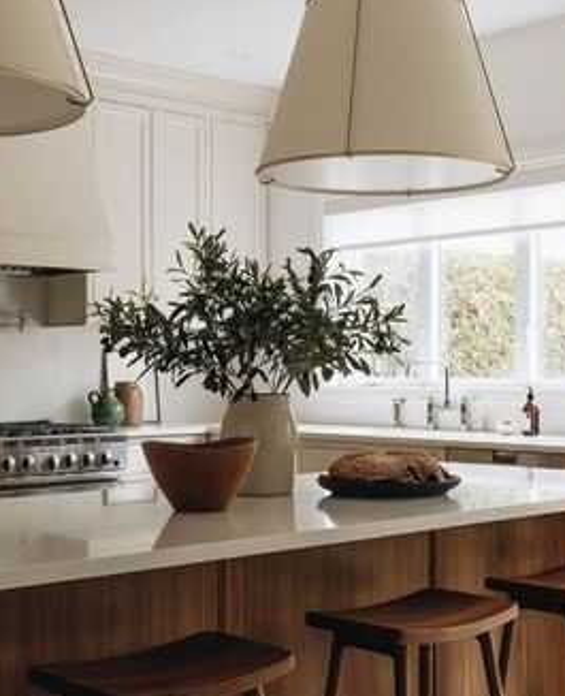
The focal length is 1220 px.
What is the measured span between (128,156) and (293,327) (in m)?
3.48

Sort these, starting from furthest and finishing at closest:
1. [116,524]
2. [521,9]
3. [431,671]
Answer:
1. [521,9]
2. [431,671]
3. [116,524]

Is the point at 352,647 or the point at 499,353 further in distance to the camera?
the point at 499,353

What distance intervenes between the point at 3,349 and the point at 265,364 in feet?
10.4

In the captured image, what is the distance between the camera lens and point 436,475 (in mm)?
2867

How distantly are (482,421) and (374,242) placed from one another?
1.21 metres

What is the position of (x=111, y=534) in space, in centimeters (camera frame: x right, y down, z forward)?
(-31, 34, 222)

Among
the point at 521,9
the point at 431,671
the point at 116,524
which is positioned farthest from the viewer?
the point at 521,9

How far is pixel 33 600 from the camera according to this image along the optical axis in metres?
2.16

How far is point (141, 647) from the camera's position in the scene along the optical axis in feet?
7.60

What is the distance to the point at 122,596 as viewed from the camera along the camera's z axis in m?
2.30

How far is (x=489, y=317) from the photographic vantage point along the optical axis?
5907 millimetres

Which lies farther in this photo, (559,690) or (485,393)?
(485,393)

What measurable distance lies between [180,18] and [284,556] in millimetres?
3353

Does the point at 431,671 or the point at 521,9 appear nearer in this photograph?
the point at 431,671

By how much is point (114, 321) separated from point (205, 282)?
0.75 ft

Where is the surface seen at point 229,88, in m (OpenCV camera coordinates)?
(-0.27, -1.34, 6.37)

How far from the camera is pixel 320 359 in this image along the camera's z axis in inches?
108

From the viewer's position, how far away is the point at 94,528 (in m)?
2.31

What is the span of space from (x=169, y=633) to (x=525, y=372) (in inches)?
142

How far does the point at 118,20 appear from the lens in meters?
5.35

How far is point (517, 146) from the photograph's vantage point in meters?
5.53

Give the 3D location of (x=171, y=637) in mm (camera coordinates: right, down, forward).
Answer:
(-215, 561, 2359)
